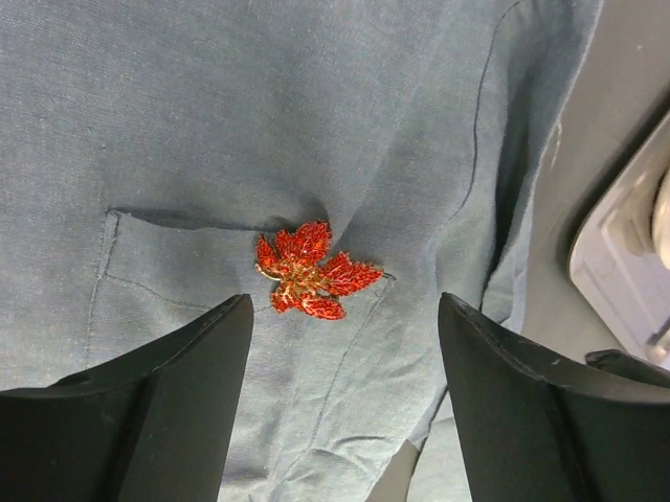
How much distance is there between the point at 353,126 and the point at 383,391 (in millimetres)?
135

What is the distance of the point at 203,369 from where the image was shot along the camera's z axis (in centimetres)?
10.0

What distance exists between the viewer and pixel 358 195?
150 millimetres

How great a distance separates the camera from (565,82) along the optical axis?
0.144 meters

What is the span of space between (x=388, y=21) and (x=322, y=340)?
128 mm

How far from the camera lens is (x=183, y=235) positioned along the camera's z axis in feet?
0.440

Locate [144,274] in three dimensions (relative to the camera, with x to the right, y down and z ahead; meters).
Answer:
(-0.064, 0.008, 0.133)

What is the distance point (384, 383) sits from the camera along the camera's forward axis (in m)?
0.205

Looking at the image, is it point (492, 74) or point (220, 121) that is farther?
point (492, 74)

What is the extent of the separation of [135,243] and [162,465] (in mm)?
73

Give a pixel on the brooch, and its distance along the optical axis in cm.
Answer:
(311, 272), 15.4 cm

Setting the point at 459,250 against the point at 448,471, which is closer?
the point at 459,250

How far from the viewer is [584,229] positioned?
25.1 centimetres

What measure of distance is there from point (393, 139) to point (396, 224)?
33 mm

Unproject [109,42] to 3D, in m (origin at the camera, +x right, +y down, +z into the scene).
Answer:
(-0.059, -0.053, 0.102)

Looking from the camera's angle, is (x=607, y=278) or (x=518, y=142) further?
(x=607, y=278)

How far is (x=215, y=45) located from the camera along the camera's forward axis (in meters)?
0.114

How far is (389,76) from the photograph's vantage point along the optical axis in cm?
13.7
